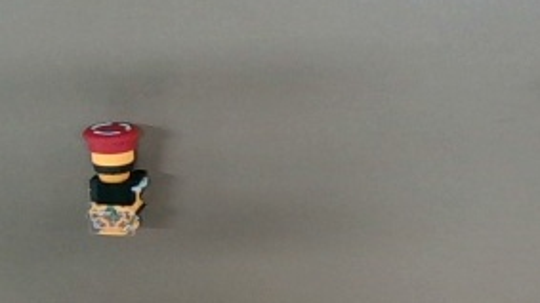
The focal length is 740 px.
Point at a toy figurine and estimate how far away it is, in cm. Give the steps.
Location: (115, 189)
Endpoints: (113, 122), (121, 234)
Apparent size = sqrt((121 - 113)^2 + (234 - 122)^2) = 112 px
True size: about 8.0 cm
Depth = focal length * true size / apparent size = 740 * 8.0 / 112 = 52.9 cm
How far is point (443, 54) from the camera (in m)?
0.519
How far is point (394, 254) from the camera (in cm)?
56.1
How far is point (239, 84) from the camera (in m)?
0.526
